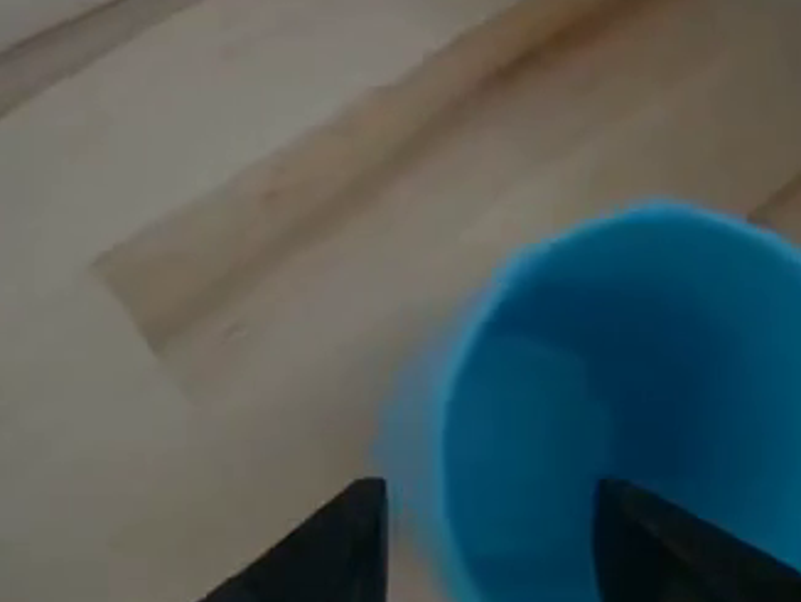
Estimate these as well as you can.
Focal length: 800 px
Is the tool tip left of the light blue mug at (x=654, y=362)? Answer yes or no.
yes
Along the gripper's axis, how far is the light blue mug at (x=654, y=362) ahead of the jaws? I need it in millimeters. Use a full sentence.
Along the gripper's pointing direction, the light blue mug at (x=654, y=362) lies ahead of the fingertips by 89 millimeters.
